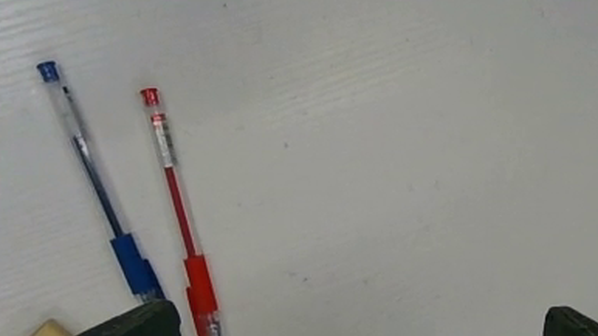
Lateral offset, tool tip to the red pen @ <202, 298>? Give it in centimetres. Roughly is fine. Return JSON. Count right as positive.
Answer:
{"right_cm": -8}
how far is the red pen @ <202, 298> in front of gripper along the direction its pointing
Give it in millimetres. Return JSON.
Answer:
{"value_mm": 90}
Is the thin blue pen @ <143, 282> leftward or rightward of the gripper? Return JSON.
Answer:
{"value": "left"}
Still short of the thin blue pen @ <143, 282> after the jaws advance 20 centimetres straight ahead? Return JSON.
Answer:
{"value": false}
